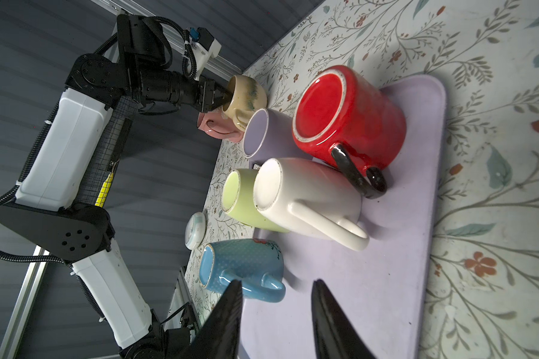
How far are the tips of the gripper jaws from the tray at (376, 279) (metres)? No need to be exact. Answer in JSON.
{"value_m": 0.14}
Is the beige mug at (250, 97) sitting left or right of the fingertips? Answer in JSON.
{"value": "left"}
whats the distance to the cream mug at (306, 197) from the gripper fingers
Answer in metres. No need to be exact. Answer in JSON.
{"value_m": 0.10}
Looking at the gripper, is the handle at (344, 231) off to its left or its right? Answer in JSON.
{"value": "right"}
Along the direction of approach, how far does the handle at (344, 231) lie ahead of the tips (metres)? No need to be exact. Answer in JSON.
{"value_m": 0.08}
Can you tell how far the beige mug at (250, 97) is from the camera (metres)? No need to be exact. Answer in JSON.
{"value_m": 0.45}
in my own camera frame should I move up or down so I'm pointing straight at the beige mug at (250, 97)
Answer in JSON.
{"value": "up"}
